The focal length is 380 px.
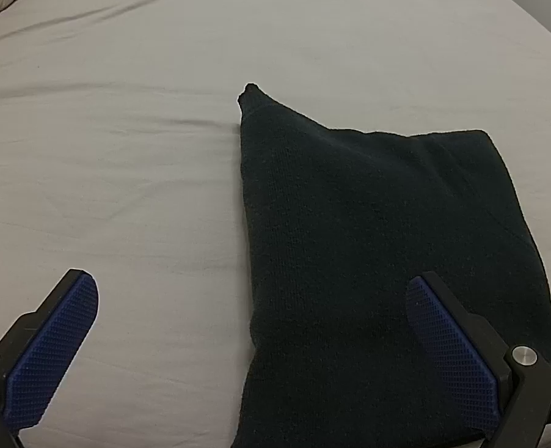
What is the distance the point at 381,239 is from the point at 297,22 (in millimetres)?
366

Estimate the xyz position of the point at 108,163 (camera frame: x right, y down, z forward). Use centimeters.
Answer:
(-13.8, -4.8, 28.9)

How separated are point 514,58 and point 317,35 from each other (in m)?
0.34

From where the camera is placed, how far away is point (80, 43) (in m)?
0.41

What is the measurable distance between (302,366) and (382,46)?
1.388ft

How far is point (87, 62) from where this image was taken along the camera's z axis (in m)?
0.38

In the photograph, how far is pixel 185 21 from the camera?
0.46 meters

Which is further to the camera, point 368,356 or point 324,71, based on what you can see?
point 324,71

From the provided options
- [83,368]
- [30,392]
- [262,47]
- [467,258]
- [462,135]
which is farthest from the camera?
[262,47]

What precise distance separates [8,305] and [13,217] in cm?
7.8

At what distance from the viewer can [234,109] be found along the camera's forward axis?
34.0 cm

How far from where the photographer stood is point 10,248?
230 millimetres

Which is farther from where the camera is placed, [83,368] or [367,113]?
[367,113]

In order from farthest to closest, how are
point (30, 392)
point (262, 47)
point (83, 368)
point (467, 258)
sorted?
point (262, 47), point (467, 258), point (83, 368), point (30, 392)

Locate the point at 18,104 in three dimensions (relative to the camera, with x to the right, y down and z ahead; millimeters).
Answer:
(-280, -122, 328)

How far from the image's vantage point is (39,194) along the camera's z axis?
0.26 m

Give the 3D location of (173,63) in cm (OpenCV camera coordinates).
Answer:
(-11.4, -17.8, 38.6)

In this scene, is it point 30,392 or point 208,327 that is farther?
point 208,327

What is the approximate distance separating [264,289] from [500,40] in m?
0.62

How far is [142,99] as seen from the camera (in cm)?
34.3

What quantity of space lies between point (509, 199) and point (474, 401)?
0.853 feet

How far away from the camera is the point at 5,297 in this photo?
208 mm

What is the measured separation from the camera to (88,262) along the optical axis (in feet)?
0.77
